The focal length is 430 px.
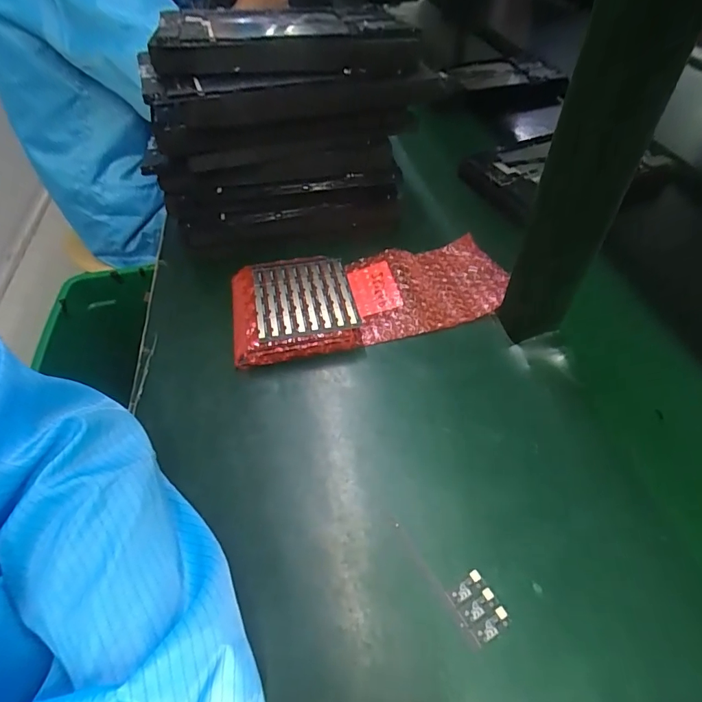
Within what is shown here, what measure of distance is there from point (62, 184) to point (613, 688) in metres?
1.006

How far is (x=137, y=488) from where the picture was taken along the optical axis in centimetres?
26.1

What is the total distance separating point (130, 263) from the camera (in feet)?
3.056

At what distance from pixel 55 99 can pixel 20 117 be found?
6.9cm

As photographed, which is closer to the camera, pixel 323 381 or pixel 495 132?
pixel 323 381

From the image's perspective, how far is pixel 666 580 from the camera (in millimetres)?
280

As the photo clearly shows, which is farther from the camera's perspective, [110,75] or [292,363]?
[110,75]

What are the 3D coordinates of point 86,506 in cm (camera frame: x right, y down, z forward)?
(-14.7, 8.7, 24.1)

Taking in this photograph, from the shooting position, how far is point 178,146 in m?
0.403

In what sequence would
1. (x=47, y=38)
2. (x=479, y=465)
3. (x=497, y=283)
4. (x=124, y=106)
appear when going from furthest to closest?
(x=124, y=106) > (x=47, y=38) > (x=497, y=283) > (x=479, y=465)

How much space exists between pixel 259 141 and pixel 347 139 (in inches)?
3.48

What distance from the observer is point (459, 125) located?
787mm

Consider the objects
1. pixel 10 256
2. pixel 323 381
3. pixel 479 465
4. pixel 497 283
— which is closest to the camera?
pixel 479 465

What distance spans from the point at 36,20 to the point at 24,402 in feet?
2.271

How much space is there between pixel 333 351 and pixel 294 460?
0.353 ft

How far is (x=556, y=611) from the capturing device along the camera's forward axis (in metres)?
0.265

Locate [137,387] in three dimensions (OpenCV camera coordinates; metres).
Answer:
(-0.191, 0.033, 0.387)

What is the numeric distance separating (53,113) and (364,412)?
0.818m

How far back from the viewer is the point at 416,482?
12.49 inches

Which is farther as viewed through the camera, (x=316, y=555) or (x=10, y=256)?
(x=10, y=256)

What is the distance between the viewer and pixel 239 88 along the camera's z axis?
1.240ft

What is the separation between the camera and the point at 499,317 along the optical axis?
412 millimetres

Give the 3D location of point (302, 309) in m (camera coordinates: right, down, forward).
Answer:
(-0.045, -0.040, 0.410)
